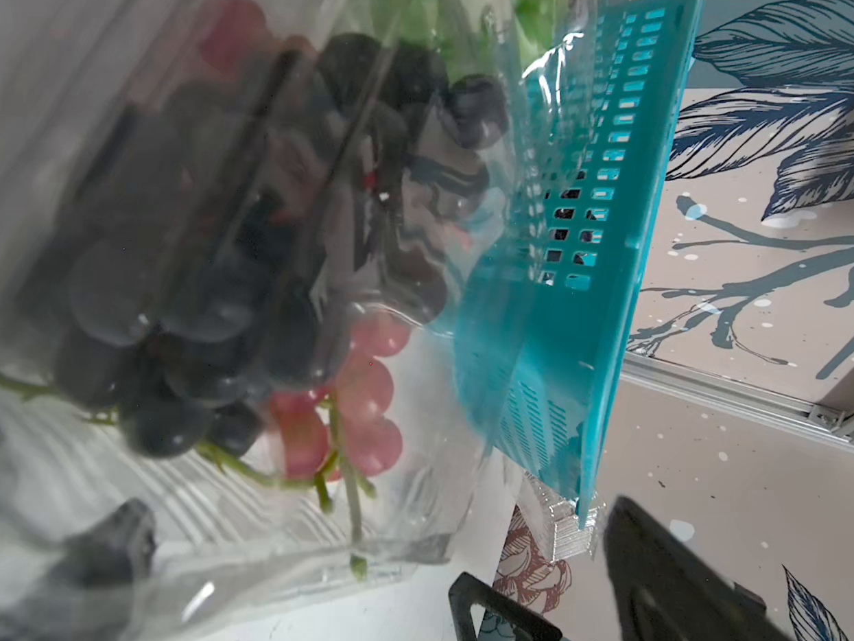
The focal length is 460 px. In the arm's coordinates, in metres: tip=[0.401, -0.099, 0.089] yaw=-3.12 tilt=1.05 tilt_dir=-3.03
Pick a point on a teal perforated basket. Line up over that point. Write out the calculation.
Teal perforated basket: at (605, 88)
Going straight down, the gripper lands at: (153, 399)
Error right in the image ≈ 0.205 m
Error up in the image ≈ 0.067 m
Image right, in the arm's axes = (cos(yaw), sin(yaw)) = (cos(-3.12), sin(-3.12)) = (-1.000, -0.022)
Image up, in the arm's axes = (-sin(yaw), cos(yaw)) = (0.022, -1.000)
Move = error right × image right + error up × image up = 0.205 × (-1.000, -0.022) + 0.067 × (0.022, -1.000) = (-0.204, -0.072) m
New position = tip + move = (0.401, -0.099) + (-0.204, -0.072) = (0.197, -0.171) m
Distance to move = √((-0.204)² + (-0.072)²) = 0.216 m
Lined up already (within 0.02 m)? 0.216 ≥ 0.02, so no
